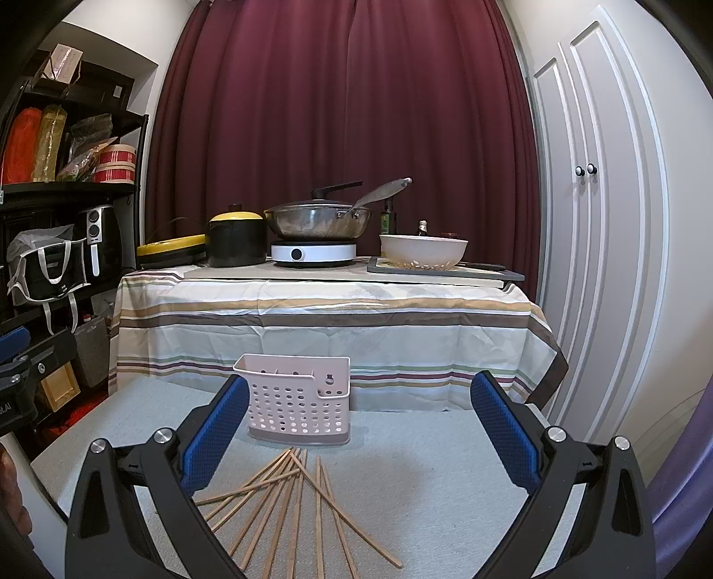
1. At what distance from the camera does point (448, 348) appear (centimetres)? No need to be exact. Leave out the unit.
58
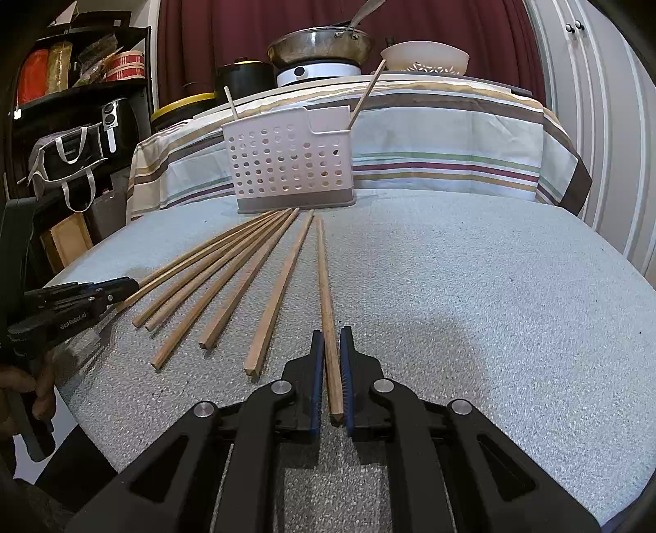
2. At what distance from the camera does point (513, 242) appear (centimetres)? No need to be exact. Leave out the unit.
21
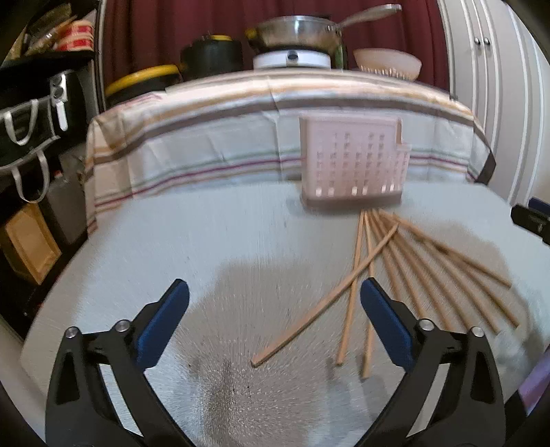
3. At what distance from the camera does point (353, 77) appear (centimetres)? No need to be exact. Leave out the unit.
44
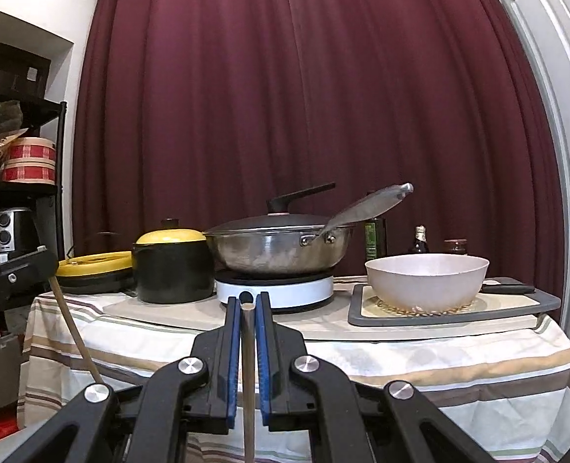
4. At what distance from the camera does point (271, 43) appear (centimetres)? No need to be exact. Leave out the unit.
92
